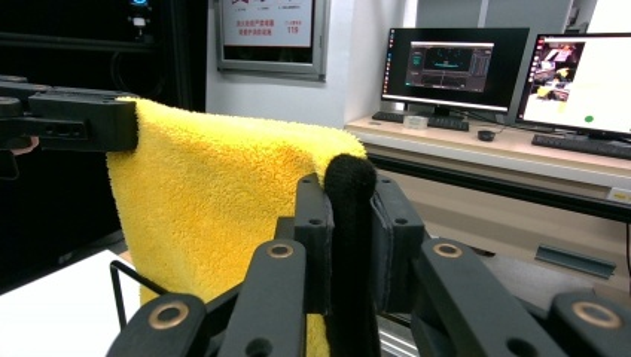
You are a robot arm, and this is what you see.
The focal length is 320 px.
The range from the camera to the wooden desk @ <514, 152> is 111.6 centimeters.
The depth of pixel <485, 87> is 144.2 centimeters.
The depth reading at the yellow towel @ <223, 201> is 13.9 centimeters.
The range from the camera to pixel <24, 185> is 128.4 centimeters.
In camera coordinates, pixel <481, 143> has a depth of 120.3 centimeters.
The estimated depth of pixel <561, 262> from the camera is 113.4 centimeters.
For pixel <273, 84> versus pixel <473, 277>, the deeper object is pixel <273, 84>.
